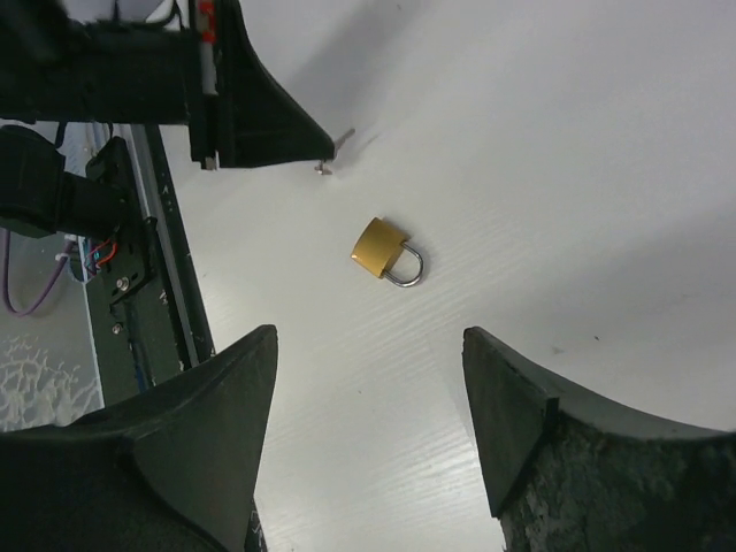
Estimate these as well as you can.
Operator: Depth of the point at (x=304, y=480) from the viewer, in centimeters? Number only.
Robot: 34.7
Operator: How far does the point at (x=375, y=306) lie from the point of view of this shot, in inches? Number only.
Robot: 13.4
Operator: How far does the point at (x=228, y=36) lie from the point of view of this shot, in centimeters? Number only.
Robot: 25.6
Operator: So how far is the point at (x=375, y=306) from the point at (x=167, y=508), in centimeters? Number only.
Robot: 27.2
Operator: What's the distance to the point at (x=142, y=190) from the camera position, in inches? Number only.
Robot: 19.9
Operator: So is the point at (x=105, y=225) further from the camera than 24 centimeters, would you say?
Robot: Yep
